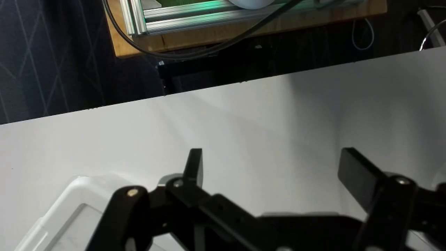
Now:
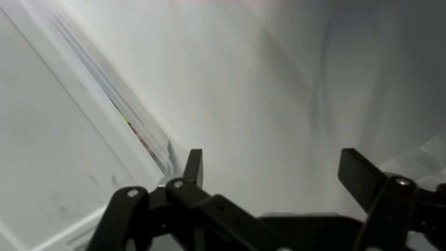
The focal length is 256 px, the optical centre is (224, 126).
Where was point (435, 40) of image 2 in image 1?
[413, 110]
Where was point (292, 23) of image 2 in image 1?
[312, 135]
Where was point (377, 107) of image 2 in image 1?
[394, 169]
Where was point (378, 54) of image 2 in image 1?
[379, 133]
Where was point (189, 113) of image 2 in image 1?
hidden
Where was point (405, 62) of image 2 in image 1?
[399, 132]
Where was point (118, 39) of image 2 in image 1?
hidden
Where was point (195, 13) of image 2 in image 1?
[240, 154]
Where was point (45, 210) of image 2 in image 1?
out of view
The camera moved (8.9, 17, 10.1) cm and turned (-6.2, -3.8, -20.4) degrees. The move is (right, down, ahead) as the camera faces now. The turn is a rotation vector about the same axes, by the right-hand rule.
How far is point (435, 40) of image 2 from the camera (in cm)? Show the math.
Match in image 1: (413, 110)
Lens distortion: small
Corrected for the turn = (413, 110) rotated by (6.2, 3.8, 20.4) degrees = (438, 155)
Disparity in y = 155 - 40 = 115 px
Pixels from centre = 155 - 126 = 29 px
Depth = (focal length × move down - pixels from centre × move ahead) / disparity = (256 × 17 - 29 × 10.1) / 115 = (4352 - 292.9) / 115 = 4059.1 / 115 = 35.3 cm
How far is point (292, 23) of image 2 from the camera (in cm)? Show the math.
Match in image 1: (312, 135)
Lens distortion: small
Corrected for the turn = (312, 135) rotated by (6.2, 3.8, 20.4) degrees = (327, 142)
Disparity in y = 142 - 23 = 119 px
Pixels from centre = 142 - 126 = 16 px
Depth = (focal length × move down - pixels from centre × move ahead) / disparity = (256 × 17 - 16 × 10.1) / 119 = (4352 - 161.6) / 119 = 4190.4 / 119 = 35.2 cm
